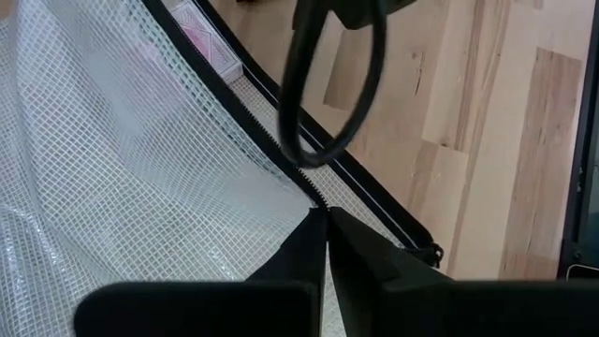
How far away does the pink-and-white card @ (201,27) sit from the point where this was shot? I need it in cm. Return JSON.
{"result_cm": 23.9}
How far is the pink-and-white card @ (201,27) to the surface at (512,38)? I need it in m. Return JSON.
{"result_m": 0.275}
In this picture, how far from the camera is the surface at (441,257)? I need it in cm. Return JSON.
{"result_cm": 23.9}
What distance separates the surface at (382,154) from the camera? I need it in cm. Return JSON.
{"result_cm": 24.7}
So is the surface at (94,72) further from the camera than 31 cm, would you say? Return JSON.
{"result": false}
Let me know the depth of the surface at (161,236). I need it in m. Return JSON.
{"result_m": 0.221}
